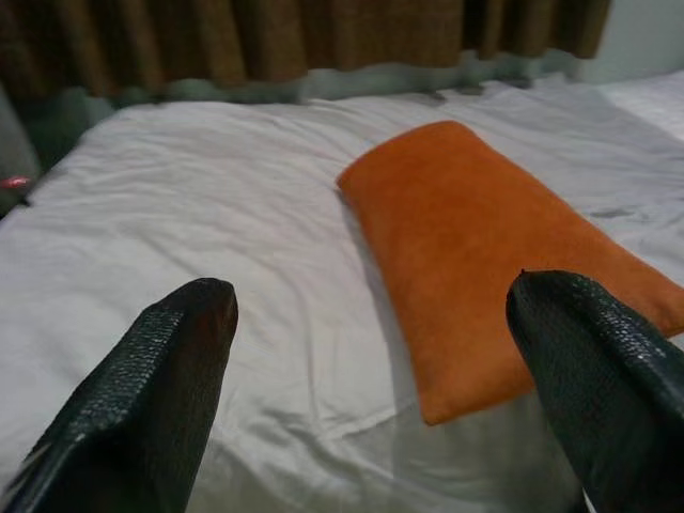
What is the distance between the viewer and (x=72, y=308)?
1.823 ft

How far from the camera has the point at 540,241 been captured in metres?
0.42

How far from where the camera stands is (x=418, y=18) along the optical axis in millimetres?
1029

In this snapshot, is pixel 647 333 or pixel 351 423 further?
pixel 351 423

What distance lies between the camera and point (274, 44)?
1054 mm

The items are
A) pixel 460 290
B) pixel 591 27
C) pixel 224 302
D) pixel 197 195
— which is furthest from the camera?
pixel 591 27

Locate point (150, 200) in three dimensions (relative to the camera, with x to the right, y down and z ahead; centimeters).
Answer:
(-35.1, -10.2, 78.5)

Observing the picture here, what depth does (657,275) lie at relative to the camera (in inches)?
15.11

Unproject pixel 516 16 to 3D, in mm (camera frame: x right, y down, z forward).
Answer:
(436, -612, 1104)

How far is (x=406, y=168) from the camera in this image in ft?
2.02

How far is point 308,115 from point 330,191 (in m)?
0.39

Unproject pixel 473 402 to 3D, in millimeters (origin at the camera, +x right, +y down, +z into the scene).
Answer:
(107, 121, 364)

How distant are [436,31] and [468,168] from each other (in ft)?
2.03

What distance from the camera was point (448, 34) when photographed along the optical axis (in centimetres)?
101.3

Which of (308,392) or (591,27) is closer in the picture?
(308,392)

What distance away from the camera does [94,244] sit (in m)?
0.68

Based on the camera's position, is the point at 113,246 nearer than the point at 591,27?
Yes

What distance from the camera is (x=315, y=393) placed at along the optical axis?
1.474 feet

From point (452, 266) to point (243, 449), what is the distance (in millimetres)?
272

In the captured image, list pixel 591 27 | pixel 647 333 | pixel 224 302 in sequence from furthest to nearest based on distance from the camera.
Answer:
pixel 591 27 > pixel 224 302 > pixel 647 333

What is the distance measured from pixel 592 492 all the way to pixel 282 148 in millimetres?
930

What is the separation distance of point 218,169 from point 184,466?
86.0cm

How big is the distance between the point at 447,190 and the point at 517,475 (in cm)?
31.7
